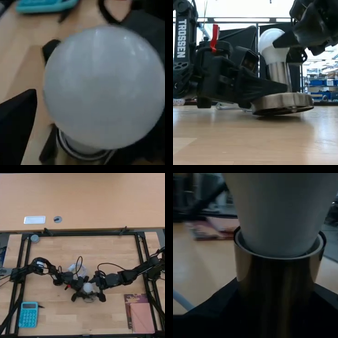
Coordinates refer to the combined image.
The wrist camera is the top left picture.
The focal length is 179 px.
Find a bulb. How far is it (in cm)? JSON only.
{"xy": [105, 85], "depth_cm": 7.1}
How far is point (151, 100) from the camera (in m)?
0.07
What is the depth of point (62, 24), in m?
0.39
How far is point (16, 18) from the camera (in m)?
0.44
